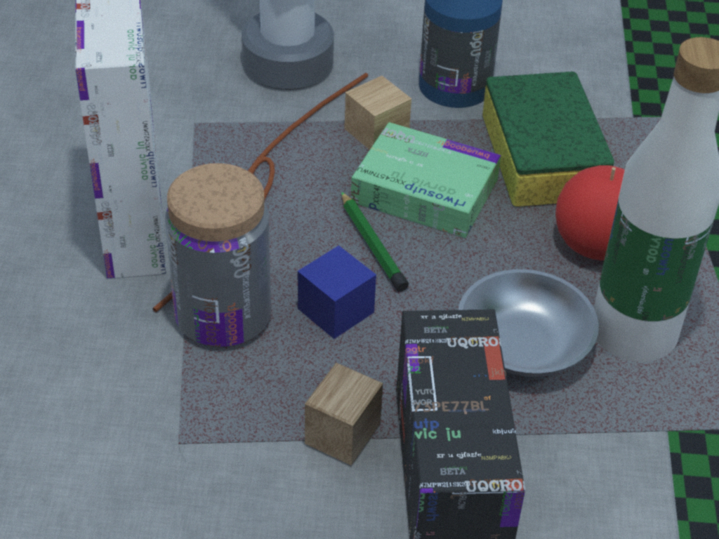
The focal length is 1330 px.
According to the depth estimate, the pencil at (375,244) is 95.1 cm from the camera.
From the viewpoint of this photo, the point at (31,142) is 103.6 cm away.
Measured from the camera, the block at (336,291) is 87.9 cm away.
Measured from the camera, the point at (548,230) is 98.1 cm away.
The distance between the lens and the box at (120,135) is 84.5 cm.
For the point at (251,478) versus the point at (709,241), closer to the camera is the point at (251,478).
